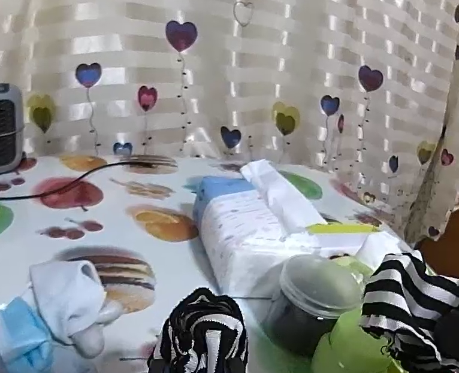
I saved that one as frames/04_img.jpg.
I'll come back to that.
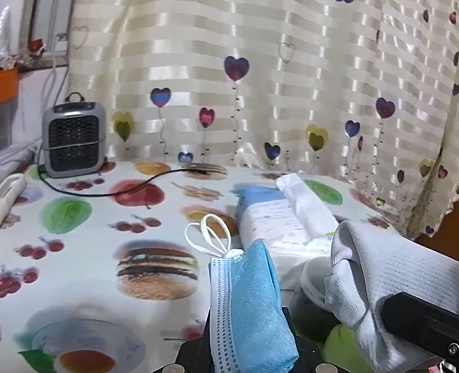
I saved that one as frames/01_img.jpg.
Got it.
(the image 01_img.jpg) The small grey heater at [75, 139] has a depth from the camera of 45 centimeters.
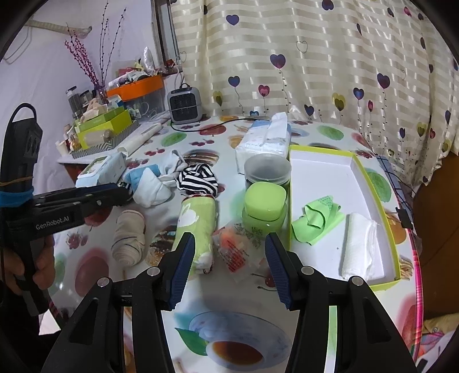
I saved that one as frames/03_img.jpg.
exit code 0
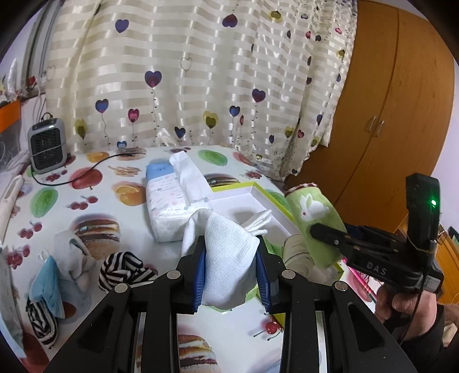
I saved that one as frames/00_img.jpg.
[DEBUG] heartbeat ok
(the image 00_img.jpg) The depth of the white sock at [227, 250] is 10 centimeters.
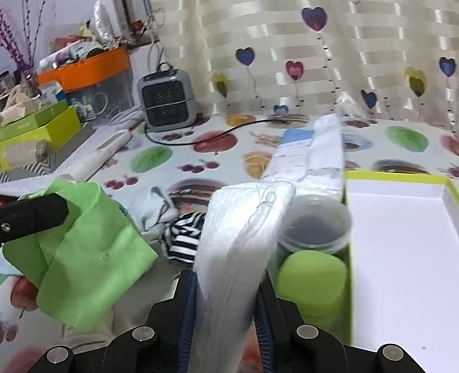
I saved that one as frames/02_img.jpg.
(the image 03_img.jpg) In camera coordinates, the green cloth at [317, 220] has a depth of 20 centimeters.
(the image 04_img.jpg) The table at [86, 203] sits 44 centimeters from the camera.
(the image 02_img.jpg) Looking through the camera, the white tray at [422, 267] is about 23 centimeters away.
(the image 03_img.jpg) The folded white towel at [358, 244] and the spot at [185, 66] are 78 centimeters apart.
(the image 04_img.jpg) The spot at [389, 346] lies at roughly 14 centimeters from the camera.
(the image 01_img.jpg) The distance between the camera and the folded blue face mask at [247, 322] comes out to 8 centimeters.
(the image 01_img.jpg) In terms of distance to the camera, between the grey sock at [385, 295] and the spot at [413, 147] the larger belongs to the spot at [413, 147].
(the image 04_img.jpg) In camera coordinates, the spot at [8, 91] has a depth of 44 centimeters.
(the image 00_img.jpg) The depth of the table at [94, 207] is 26 centimeters.
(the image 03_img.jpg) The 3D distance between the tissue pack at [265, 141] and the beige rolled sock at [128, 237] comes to 25 centimeters.
